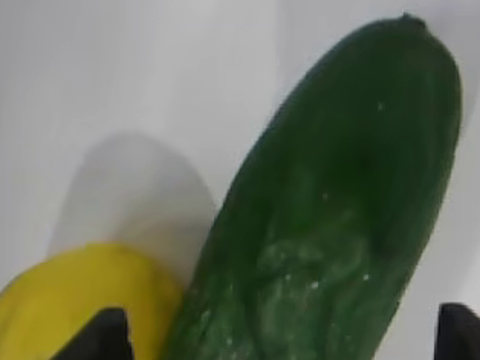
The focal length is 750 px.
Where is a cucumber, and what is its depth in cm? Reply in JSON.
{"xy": [312, 305], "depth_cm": 15.2}
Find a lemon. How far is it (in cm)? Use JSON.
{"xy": [45, 311], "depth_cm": 18.4}
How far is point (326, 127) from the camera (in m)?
0.15
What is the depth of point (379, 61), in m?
0.15
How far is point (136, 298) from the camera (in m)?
0.19
